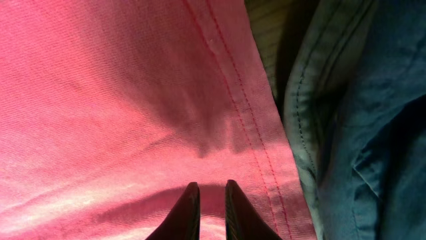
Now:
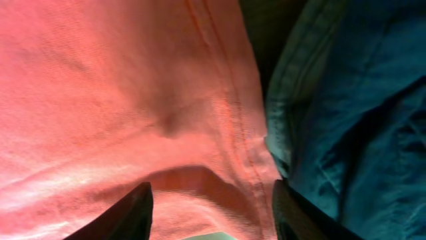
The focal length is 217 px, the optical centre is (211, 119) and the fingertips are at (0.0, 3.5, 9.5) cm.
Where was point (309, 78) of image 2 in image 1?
[339, 66]
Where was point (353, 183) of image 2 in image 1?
[397, 184]
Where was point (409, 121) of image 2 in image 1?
out of view
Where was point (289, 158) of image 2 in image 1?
[315, 159]
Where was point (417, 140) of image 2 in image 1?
out of view
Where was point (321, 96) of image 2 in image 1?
[360, 85]
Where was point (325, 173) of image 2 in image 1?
[361, 175]
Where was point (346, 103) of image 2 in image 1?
[389, 92]
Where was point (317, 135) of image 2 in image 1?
[352, 132]
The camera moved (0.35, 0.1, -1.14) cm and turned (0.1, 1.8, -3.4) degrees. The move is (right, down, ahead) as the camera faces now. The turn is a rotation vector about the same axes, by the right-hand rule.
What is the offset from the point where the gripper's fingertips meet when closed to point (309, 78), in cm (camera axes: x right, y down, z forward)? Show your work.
Same point in image 1: (339, 66)
Lens distortion: small
With the camera's turn undone = (339, 66) rotated by (-0.1, -1.8, 3.4) degrees = (333, 75)
Shift in x = 333 - 309 = 24 px
Pixels from centre = 333 - 211 = 122 px
Depth = (focal length * move right - pixels from centre * move ahead) / shift = (217 * 0.35 - 122 * (-1.14)) / 24 = (75.95 - (-139.08)) / 24 = 215.03 / 24 = 9.0 cm
Right of the camera = (x - centre x) * depth / focal length = (309 - 211) * 9.0 / 217 = 4.1 cm
Down from the camera = (y - centre y) * depth / focal length = (78 - 119) * 9.0 / 217 = -1.7 cm
From the fingertips = (right, down, depth) - fingertips = (4.1, -1.7, 9.0) - (0.0, 3.5, 9.5) = (4.1, -5.2, -0.5) cm
Between the fingers? no
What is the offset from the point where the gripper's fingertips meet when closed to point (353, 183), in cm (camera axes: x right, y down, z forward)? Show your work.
Same point in image 1: (397, 184)
Lens distortion: small
With the camera's turn undone = (397, 184) rotated by (-0.1, -1.8, 3.4) degrees = (382, 193)
Shift in x = 382 - 353 = 29 px
Pixels from centre = 382 - 211 = 171 px
Depth = (focal length * move right - pixels from centre * move ahead) / shift = (217 * 0.35 - 171 * (-1.14)) / 29 = (75.95 - (-194.94)) / 29 = 270.89 / 29 = 9.3 cm
Right of the camera = (x - centre x) * depth / focal length = (353 - 211) * 9.3 / 217 = 6.1 cm
Down from the camera = (y - centre y) * depth / focal length = (183 - 119) * 9.3 / 217 = 2.7 cm
From the fingertips = (right, down, depth) - fingertips = (6.1, 2.7, 9.3) - (0.0, 3.5, 9.5) = (6.1, -0.8, -0.2) cm
Between the fingers? no
